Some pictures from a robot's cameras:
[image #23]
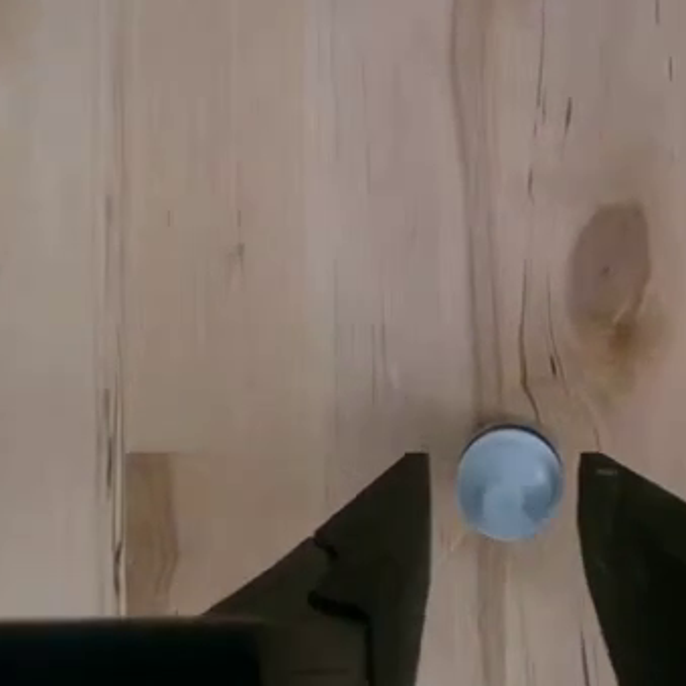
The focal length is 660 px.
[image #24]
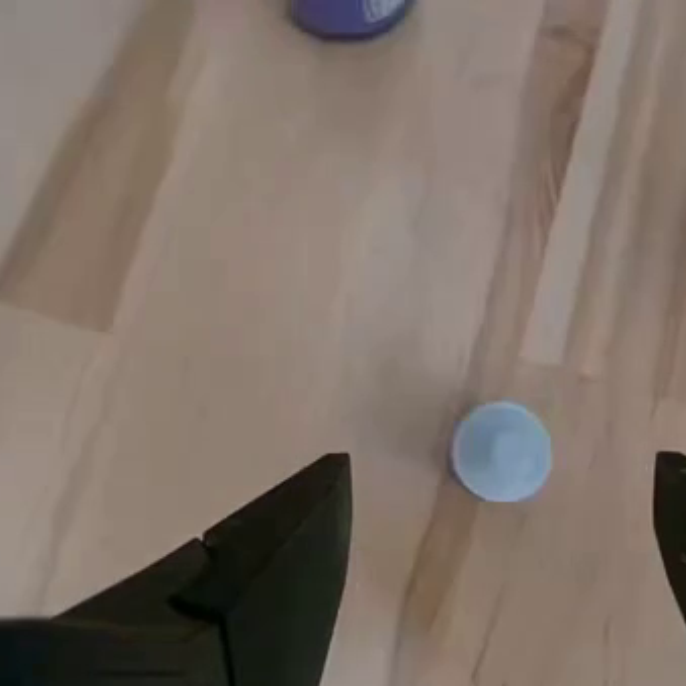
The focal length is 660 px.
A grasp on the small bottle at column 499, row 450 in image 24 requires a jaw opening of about 18mm.
